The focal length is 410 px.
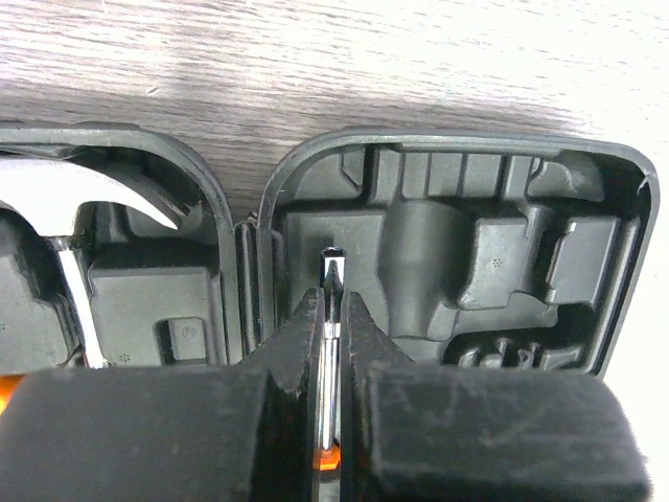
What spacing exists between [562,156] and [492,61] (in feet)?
0.140

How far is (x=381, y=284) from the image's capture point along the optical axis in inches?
6.00

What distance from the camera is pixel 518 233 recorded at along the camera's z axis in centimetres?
14.8

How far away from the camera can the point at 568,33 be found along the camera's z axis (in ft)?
0.476

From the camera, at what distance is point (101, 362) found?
0.141 m

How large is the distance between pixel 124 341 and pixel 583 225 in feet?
0.550

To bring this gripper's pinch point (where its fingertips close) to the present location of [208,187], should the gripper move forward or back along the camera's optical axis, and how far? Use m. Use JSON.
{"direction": "back", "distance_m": 0.019}

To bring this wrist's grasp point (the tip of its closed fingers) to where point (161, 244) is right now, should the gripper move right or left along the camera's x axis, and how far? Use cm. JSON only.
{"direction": "left", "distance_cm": 5.7}

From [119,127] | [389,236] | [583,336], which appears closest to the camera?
[119,127]

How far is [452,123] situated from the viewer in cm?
15.2

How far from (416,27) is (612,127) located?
0.301 ft

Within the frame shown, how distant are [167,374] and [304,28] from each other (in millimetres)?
128

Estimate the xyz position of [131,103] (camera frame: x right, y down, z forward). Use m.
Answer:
(-0.066, -0.049, 0.132)

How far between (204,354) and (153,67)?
3.81 inches

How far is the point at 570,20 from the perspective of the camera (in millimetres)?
143

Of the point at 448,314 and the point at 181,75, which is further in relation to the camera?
the point at 448,314

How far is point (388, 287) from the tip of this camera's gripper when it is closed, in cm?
2.3

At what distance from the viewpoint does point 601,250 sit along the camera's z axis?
6.08 inches

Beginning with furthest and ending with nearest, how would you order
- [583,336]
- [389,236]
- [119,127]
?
[583,336] → [389,236] → [119,127]

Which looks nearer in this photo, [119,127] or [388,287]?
[119,127]

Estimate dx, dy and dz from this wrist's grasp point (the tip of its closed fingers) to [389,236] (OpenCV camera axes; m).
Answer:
(0.022, -0.023, -0.003)

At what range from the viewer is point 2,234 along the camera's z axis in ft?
0.402

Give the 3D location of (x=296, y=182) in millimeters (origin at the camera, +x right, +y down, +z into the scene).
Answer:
(-13, -24, 138)

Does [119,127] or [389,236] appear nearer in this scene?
[119,127]

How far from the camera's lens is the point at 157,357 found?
0.140 meters

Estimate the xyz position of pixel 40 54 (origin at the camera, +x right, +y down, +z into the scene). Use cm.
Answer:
(-8.9, -6.0, 12.3)

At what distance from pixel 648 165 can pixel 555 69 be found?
0.156 ft
